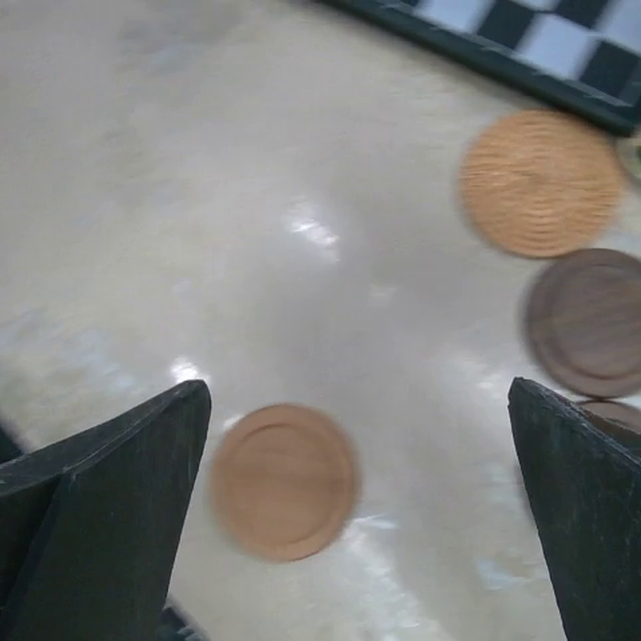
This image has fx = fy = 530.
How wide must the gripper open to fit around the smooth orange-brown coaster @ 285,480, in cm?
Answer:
8.9 centimetres
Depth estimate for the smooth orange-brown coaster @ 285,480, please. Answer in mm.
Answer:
311 millimetres
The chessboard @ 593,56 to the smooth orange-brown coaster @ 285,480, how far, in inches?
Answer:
12.5 inches
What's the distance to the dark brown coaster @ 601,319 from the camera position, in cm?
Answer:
30.8 centimetres
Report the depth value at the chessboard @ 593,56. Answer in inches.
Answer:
12.6 inches
